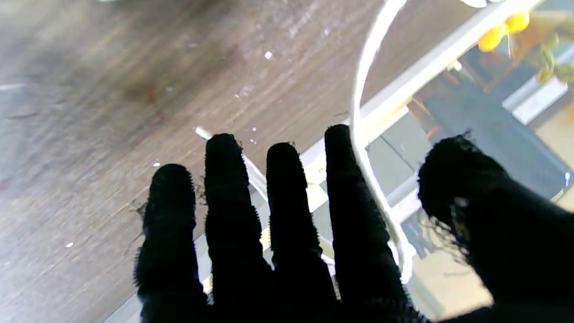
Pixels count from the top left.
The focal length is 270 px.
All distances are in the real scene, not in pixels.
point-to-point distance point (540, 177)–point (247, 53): 50cm.
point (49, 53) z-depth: 8cm.
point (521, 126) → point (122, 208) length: 55cm.
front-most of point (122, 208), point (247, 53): Point (247, 53).
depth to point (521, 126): 43cm.
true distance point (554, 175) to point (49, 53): 59cm.
